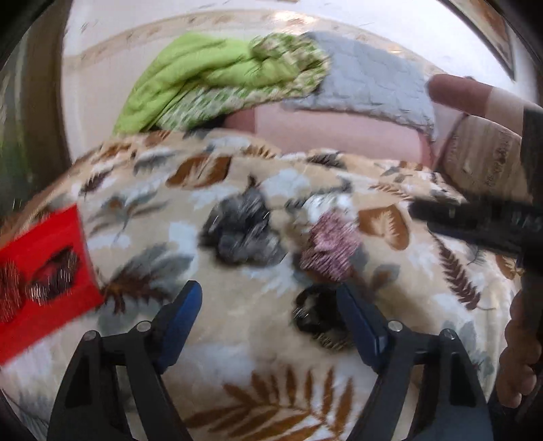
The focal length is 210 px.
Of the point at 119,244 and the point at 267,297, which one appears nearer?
the point at 267,297

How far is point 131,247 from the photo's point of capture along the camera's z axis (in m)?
0.247

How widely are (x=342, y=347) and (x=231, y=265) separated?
6.13 inches

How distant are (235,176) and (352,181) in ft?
0.920

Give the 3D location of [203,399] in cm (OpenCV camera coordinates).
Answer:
(-5.0, 12.9, 11.1)

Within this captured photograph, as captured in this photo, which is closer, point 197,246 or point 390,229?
point 197,246

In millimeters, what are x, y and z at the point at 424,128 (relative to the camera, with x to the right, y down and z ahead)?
(625, -404, 601)

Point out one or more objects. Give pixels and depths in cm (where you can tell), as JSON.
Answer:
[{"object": "leaf-patterned blanket", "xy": [258, 343], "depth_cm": 16.5}, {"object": "pink pillow", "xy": [339, 136], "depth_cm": 57.7}, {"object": "red jewelry box", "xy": [41, 271]}]

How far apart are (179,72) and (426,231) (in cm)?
78.0

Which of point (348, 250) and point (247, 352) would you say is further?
point (348, 250)

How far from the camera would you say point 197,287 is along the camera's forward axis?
0.111 meters

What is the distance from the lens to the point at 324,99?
533 millimetres

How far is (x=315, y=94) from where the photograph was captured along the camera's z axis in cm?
53.8

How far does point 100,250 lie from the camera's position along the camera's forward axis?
0.756 feet

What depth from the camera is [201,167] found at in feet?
1.382

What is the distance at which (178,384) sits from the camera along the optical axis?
118 millimetres

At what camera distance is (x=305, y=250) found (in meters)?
0.271

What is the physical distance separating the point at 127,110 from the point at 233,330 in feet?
2.485
